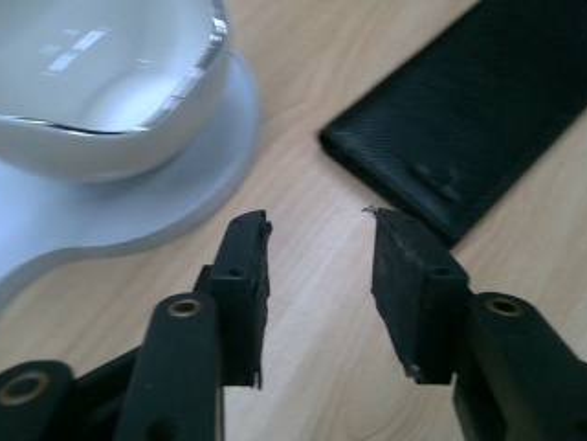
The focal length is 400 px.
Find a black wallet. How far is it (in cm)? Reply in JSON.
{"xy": [444, 133], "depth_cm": 21.5}
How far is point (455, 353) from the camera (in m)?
0.076
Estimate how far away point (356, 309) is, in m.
0.192
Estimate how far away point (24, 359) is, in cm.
19.5
